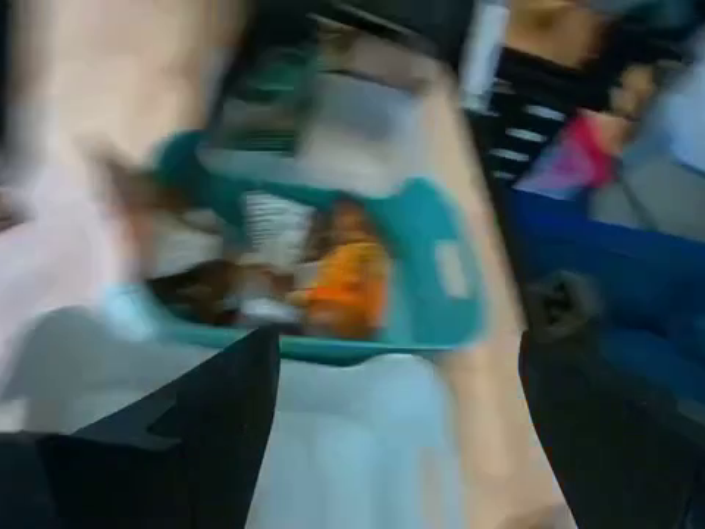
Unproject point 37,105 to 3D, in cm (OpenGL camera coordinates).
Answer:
(-25.2, 12.8, -37.5)

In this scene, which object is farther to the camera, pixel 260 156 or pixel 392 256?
pixel 392 256

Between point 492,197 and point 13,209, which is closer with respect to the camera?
point 13,209

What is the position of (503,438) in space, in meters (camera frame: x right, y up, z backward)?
(0.109, -0.127, -0.345)

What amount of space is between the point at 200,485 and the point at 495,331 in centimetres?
36.9

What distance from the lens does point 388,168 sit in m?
0.481

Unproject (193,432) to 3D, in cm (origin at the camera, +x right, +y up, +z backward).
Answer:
(-2.1, -2.2, -6.2)

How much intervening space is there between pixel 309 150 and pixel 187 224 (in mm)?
222

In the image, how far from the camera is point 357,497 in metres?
0.277

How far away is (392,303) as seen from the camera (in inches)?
14.50

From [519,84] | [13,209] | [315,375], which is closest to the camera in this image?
[315,375]

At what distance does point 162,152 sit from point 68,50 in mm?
245

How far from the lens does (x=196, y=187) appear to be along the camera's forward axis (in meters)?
0.326

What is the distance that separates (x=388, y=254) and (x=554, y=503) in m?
0.209

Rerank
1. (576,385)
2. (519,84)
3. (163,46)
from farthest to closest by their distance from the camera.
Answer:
(519,84) > (163,46) > (576,385)

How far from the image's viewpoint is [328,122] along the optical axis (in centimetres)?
47.3

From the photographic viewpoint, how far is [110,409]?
260 mm

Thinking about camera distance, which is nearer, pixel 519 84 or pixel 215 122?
pixel 215 122

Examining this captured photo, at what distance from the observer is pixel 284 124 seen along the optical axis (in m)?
0.334

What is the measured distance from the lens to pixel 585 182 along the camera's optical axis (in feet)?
3.711

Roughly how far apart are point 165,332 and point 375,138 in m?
0.322

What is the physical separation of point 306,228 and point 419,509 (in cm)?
19.5

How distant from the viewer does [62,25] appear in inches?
17.54
